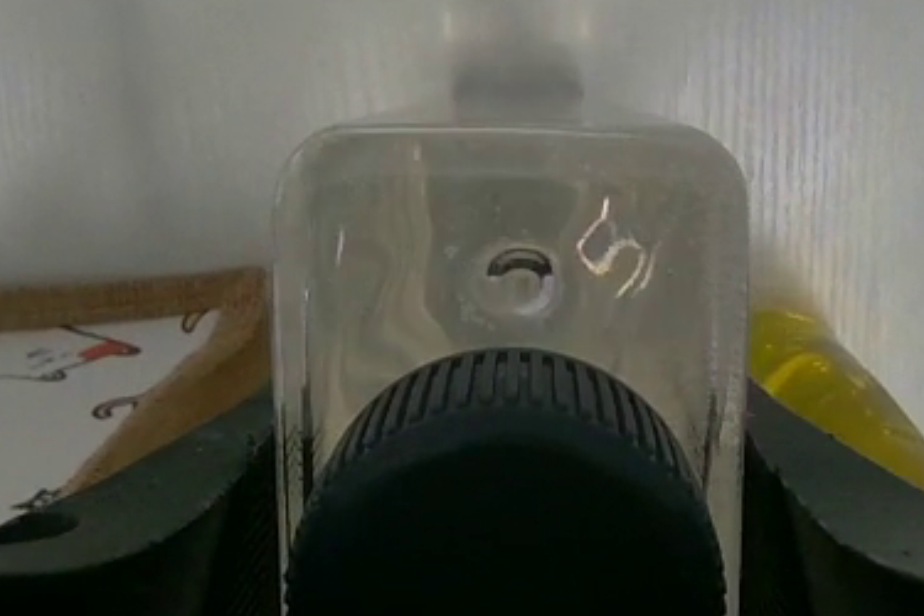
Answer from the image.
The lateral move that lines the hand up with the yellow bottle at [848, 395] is 7.7 centimeters to the right.
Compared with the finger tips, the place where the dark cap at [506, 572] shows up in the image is lower.
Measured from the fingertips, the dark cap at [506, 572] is 6.3 centimeters away.
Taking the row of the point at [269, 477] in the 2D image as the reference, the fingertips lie above it.
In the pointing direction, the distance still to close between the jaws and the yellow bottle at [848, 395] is 3.1 centimeters.
